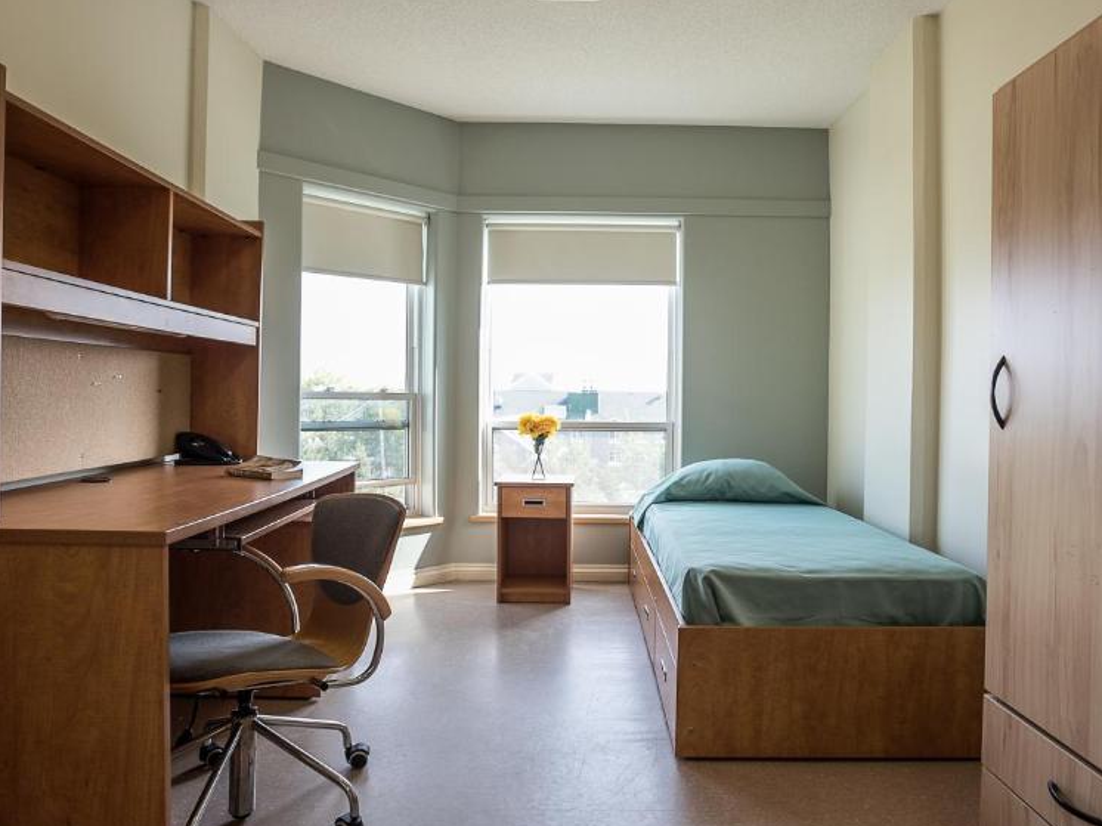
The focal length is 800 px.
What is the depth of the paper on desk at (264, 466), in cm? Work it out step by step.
Opposite edges: (227, 467), (301, 467)
True size across the line of sight ≈ 28.2 cm
Size in pixels = 301 - 227 = 74 px
Distance = focal length × true size / size in pixels = 800 × 28.2 / 74 = 304.9 cm
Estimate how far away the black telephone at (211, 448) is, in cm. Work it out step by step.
Opposite edges: (173, 452), (239, 454)
True size across the line of sight ≈ 27.4 cm
Size in pixels = √((239 - 173)² + (454 - 452)²) = 66 px
Distance = focal length × true size / size in pixels = 800 × 27.4 / 66 = 332.1 cm
